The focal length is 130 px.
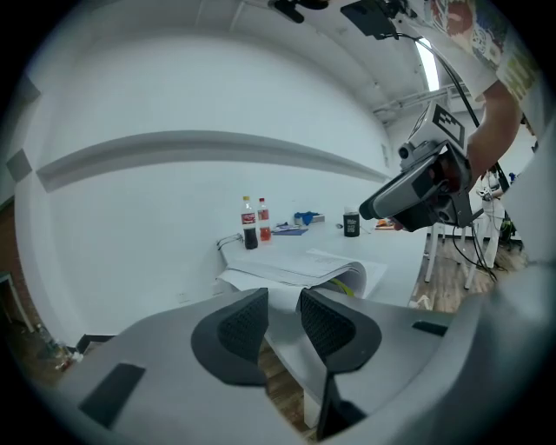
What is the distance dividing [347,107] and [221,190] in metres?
2.192

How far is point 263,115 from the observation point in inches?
34.61

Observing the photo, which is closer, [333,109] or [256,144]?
[256,144]

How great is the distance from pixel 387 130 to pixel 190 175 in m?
4.239

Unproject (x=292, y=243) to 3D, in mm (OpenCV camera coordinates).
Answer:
(53, 101, 631)

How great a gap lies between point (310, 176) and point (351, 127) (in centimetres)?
113.5

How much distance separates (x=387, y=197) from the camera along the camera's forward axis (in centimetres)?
11.2

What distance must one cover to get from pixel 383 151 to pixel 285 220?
2796 millimetres

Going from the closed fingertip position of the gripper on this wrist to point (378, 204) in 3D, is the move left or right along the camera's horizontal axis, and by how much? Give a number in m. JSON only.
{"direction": "right", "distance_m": 0.093}

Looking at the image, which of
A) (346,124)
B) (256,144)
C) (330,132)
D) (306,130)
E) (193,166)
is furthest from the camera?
(346,124)

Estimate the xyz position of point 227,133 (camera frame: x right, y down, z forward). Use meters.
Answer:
(-0.375, -0.621, 0.770)

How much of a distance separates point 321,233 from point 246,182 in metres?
0.681

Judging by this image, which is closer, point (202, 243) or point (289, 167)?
point (202, 243)

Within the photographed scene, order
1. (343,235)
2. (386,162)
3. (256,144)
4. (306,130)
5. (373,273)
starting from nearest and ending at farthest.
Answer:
(373,273) → (343,235) → (256,144) → (306,130) → (386,162)

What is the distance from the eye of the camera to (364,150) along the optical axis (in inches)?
66.41

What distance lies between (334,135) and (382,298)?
1.674 meters

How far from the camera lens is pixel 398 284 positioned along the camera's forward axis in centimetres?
20.1

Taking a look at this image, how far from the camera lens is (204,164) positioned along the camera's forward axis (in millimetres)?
827

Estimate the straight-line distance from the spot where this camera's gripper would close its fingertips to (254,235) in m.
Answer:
0.508

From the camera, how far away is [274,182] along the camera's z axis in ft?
3.669

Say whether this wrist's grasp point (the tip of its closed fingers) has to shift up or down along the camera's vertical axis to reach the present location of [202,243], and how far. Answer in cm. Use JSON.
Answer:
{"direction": "down", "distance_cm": 9.5}

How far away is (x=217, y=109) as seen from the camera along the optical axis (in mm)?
704

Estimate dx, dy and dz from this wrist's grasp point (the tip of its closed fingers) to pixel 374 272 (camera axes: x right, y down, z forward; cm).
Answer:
(20.7, 6.1, 14.5)

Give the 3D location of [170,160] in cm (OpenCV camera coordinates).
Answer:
(-76.7, -43.5, 70.2)

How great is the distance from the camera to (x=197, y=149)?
79.0 cm

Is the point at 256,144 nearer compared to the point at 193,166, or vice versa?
the point at 193,166

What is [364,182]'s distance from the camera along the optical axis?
1.957 meters
